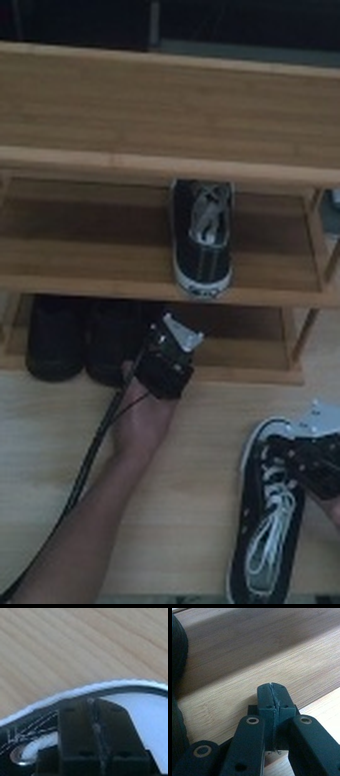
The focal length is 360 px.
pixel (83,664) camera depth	18.4 centimeters
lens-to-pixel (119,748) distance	8.3 centimeters
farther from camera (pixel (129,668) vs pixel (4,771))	pixel (129,668)
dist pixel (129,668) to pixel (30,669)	5.1 centimeters
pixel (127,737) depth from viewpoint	8.9 centimeters
